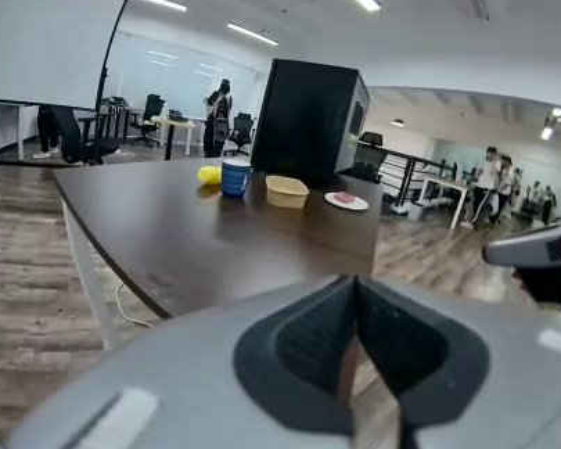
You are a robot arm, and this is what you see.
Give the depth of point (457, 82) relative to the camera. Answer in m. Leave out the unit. 1.732
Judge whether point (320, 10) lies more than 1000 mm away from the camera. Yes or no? Yes
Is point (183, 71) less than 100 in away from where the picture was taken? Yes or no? No
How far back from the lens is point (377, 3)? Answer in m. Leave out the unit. 1.474
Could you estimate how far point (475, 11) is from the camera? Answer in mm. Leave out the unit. 979
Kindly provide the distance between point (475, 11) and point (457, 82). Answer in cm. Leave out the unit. 109.8
